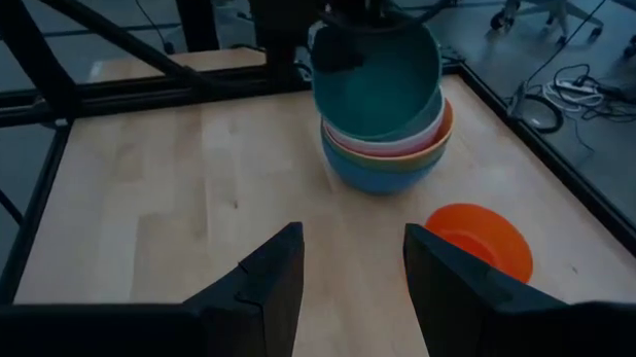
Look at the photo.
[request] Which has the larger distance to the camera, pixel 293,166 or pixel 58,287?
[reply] Looking at pixel 293,166 and pixel 58,287, the one further back is pixel 293,166.
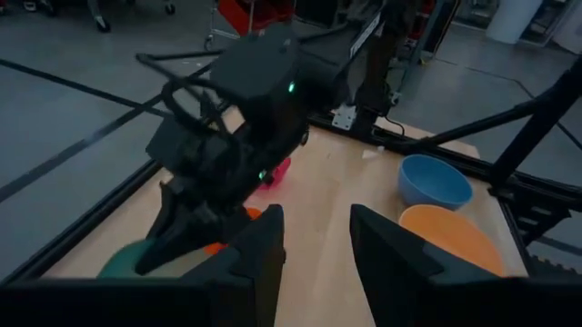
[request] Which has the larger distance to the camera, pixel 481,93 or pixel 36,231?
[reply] Looking at pixel 481,93 and pixel 36,231, the one further back is pixel 481,93.
